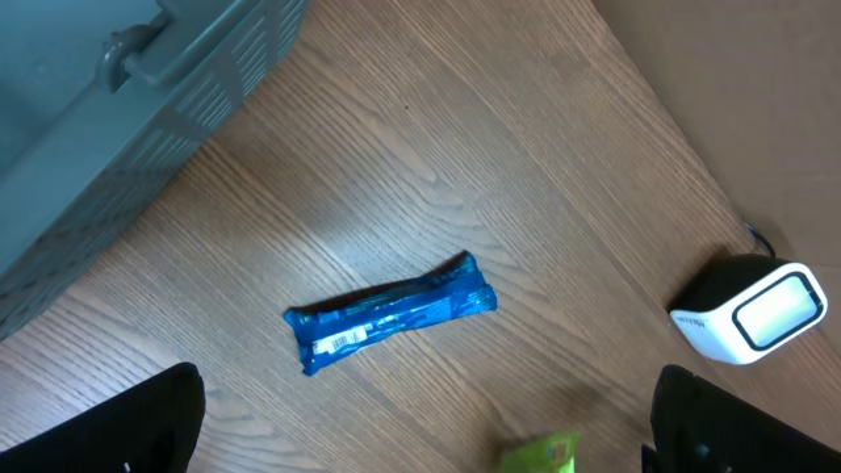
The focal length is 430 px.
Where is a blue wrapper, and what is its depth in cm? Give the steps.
Position in the image: (448, 294)
Edges: (298, 343), (483, 276)
Size in pixels = √((483 - 298)² + (343 - 276)²) = 197 px
True size ≈ 18.1 cm
Distance = focal length × true size / size in pixels = 430 × 18.1 / 197 = 39.5 cm
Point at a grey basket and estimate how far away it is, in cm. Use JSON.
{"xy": [88, 164], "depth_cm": 15.9}
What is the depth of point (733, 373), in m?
0.561
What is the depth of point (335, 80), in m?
0.387
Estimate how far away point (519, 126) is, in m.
0.441
